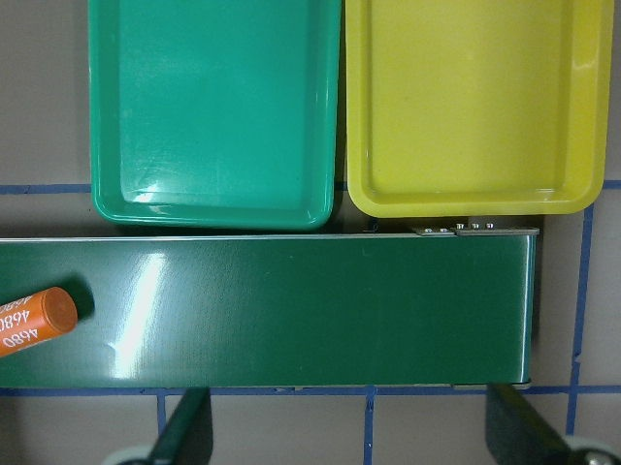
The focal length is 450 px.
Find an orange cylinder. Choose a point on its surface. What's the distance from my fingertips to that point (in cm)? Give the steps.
Where the fingertips would meet: at (345, 394), depth ≈ 16.0 cm
Orange cylinder: at (40, 317), depth ≈ 41.4 cm
Forward = object depth − fingertip depth = 41.4 − 16.0 = 25.4 cm
Right of the fingertips ≈ -26.2 cm
Down from the fingertips ≈ 2.0 cm
Distance = √(forward² + right² + down²) = √(25.4² + (-26.2)² + 2.0²) = 36.5 cm
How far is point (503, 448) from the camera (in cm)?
13.2
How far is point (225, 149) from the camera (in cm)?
48.6
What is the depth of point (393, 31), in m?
0.470
